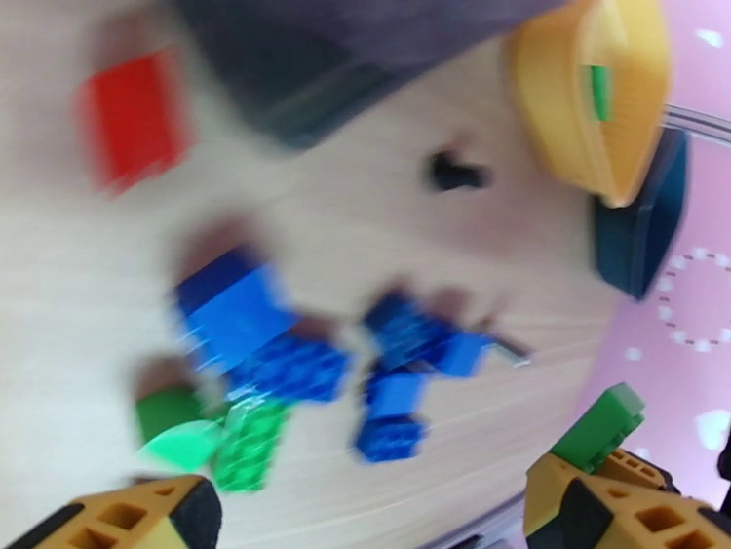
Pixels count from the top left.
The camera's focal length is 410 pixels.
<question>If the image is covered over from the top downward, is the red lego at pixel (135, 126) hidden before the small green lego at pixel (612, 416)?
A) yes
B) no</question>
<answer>A</answer>
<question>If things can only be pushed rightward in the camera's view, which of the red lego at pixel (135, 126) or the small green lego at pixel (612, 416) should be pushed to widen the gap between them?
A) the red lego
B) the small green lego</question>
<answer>B</answer>
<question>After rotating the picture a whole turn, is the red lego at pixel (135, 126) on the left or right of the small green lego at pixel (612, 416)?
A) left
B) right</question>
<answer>A</answer>
